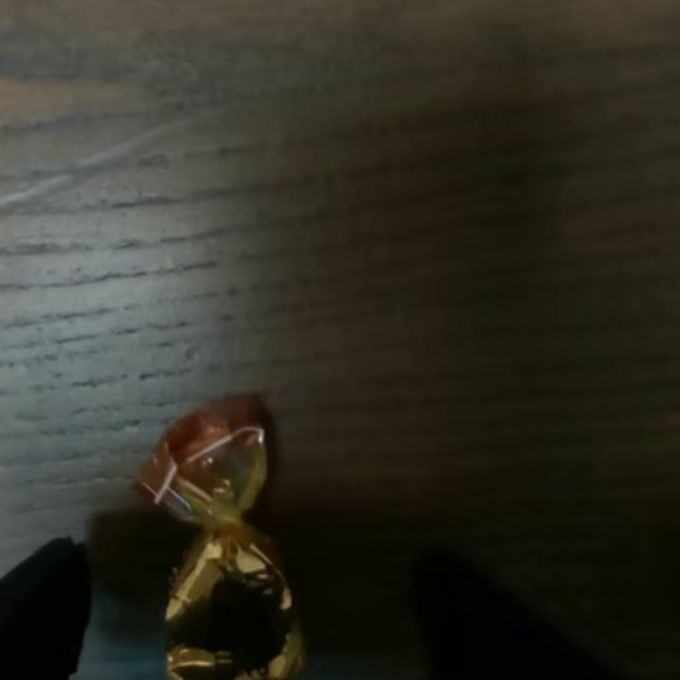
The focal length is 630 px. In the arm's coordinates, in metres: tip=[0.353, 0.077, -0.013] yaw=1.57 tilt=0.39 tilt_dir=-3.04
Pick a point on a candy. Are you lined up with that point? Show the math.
Candy: at (221, 575)
Where the gripper would land: (259, 544)
Gap right in the image ≈ -0.005 m
Gap up in the image ≈ 0.001 m
Image right, in the arm's axes = (cos(yaw), sin(yaw)) = (cos(1.57), sin(1.57)) = (0.001, 1.000)
Image up, in the arm's axes = (-sin(yaw), cos(yaw)) = (-1.000, 0.001)
Move = gap right × image right + gap up × image up = -0.005 × (0.001, 1.000) + 0.001 × (-1.000, 0.001) = (-0.001, -0.005) m
New position = tip + move = (0.353, 0.077) + (-0.001, -0.005) = (0.352, 0.072) m
Distance to move = √((-0.001)² + (-0.005)²) = 0.005 m
Lined up (within 0.02 m)? 0.005 < 0.02, so yes
